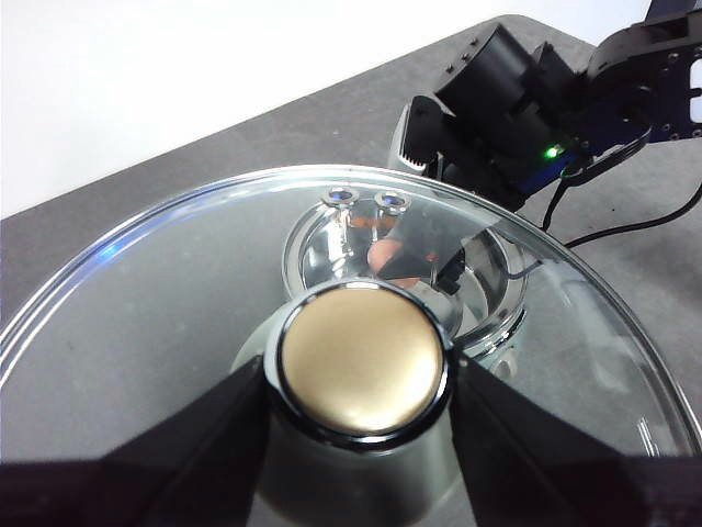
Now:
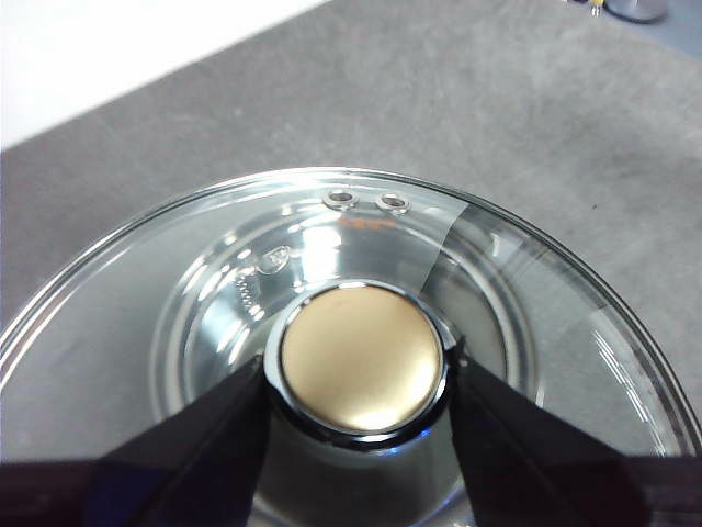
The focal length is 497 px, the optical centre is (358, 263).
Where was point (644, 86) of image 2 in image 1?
hidden
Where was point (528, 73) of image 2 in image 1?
hidden
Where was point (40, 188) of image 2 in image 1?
[193, 178]
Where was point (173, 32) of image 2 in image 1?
[293, 74]
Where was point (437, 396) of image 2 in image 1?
moved
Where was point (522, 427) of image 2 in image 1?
on the gripper
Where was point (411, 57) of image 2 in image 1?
hidden
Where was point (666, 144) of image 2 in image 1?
[683, 166]
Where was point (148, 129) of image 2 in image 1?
[270, 141]
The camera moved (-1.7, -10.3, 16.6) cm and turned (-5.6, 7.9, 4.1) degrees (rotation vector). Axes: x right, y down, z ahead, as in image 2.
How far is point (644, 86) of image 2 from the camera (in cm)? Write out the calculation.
Match in image 1: hidden, so can't triangulate
Depth by eye ≈ 69.6 cm
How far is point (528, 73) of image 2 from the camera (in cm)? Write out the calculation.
Match in image 1: hidden, so can't triangulate
Depth by eye ≈ 70.6 cm
